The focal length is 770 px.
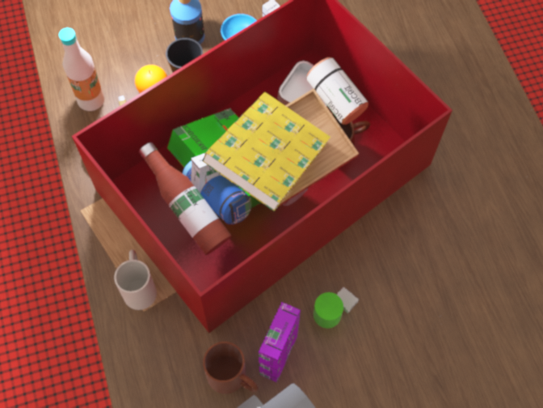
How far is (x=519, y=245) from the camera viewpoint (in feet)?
5.232

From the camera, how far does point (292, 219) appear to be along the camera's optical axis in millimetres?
1614

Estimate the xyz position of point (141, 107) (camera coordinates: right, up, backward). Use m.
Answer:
(-0.253, 0.188, -1.517)

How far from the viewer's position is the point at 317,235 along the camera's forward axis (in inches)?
59.21

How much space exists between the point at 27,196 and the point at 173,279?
1213 millimetres

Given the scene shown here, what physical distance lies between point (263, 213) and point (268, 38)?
37.0 cm

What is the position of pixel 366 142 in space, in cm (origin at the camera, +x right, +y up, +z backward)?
(20.9, 13.6, -169.6)

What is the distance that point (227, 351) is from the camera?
1.457 meters

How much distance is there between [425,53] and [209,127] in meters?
0.559

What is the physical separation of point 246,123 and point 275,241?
0.788 feet

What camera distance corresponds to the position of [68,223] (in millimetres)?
2476

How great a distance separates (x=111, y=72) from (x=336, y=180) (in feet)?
1.882

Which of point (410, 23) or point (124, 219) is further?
point (410, 23)

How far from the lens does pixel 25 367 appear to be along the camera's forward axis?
227.7 centimetres

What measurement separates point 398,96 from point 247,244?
0.439 meters

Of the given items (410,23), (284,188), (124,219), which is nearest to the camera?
(284,188)

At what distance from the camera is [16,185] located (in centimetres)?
253.2

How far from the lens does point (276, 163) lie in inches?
55.59

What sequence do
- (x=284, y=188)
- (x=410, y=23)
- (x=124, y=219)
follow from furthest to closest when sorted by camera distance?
(x=410, y=23) > (x=124, y=219) > (x=284, y=188)

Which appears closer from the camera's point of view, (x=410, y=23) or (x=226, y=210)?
(x=226, y=210)

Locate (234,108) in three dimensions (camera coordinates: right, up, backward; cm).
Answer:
(-8.2, 21.4, -173.2)

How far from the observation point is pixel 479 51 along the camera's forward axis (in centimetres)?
180.8
